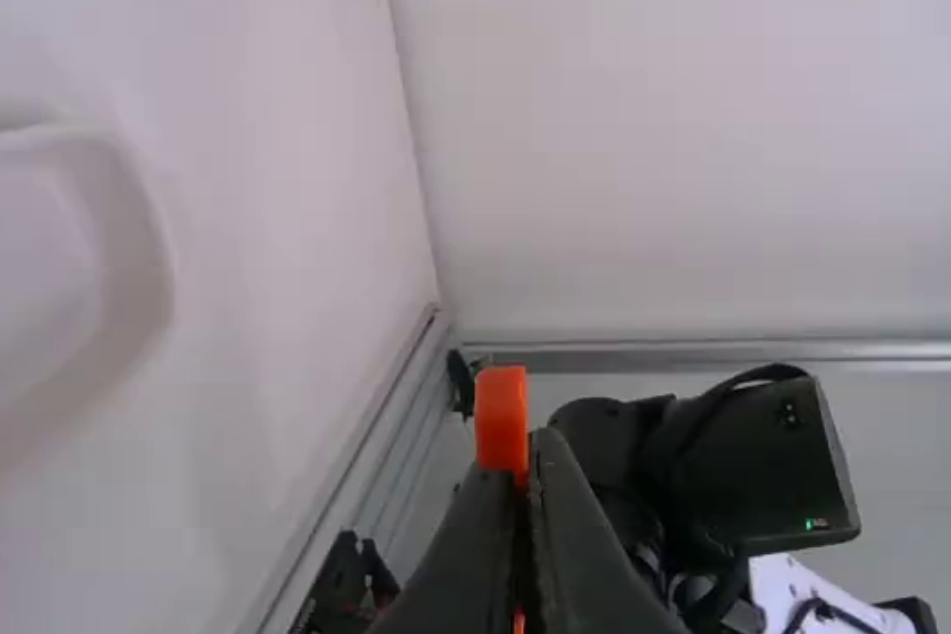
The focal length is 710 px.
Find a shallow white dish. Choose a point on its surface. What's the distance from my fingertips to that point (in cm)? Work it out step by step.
Where the fingertips would meet: at (522, 472), depth ≈ 9.5 cm
Shallow white dish: at (47, 268), depth ≈ 37.5 cm
Ahead = object depth − fingertip depth = 37.5 − 9.5 = 28.0 cm
Right of the fingertips ≈ -25.4 cm
Down from the fingertips ≈ -0.7 cm
Distance = √(ahead² + right² + down²) = √(28.0² + (-25.4)² + (-0.7)²) = 37.8 cm
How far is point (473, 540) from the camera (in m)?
0.07
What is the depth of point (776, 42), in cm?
86.0
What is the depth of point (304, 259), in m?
0.66
